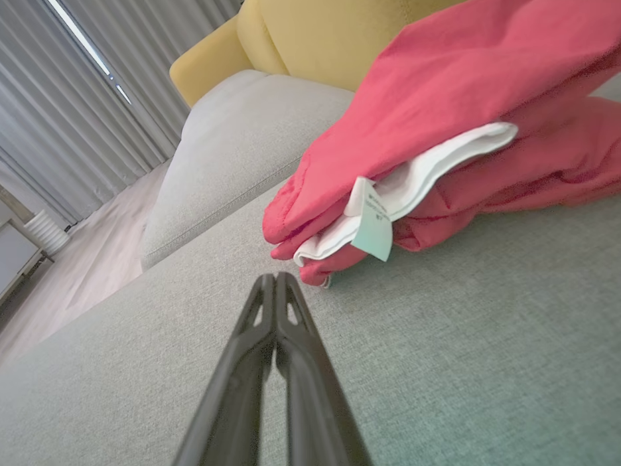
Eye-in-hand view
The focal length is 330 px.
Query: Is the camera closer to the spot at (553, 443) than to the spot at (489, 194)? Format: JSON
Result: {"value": true}
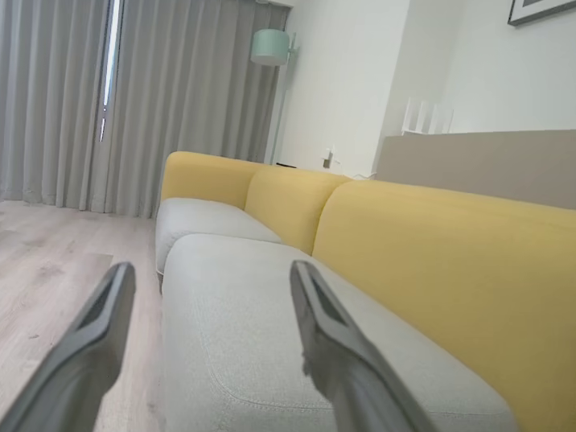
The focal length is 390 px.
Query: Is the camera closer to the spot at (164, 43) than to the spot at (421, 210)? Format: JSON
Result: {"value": false}
